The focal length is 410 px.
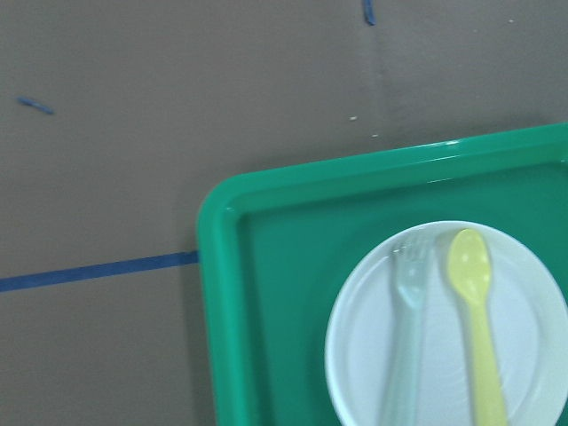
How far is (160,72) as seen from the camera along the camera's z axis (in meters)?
0.332

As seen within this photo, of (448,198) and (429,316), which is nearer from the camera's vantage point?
(429,316)

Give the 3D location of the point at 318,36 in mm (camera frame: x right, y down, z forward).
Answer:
(29, -149, 346)

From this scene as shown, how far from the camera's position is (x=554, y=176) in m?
0.346

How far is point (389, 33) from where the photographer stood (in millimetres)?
351

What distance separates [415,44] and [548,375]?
283 mm

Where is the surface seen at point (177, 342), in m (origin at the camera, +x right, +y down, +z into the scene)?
(-0.079, 0.095, 0.307)

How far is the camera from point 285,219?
32.5 centimetres

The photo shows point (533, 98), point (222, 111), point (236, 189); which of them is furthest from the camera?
point (533, 98)

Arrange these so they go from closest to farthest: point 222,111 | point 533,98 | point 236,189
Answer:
point 236,189 < point 222,111 < point 533,98

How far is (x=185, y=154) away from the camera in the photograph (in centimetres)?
32.4

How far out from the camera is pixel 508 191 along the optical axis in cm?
34.3

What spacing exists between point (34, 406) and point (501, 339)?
1.152 feet

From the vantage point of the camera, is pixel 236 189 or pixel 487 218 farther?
pixel 487 218

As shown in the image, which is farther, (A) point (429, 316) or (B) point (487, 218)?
(B) point (487, 218)

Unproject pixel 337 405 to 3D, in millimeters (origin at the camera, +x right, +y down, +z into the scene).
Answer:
(38, 136, 295)

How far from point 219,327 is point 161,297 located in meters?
0.054

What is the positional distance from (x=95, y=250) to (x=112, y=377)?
0.094m

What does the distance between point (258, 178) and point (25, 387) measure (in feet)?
0.742

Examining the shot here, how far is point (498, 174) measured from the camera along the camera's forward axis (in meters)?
0.344

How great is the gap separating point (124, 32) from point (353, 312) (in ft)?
0.946

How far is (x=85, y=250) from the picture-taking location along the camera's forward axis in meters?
0.310

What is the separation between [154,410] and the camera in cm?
30.0
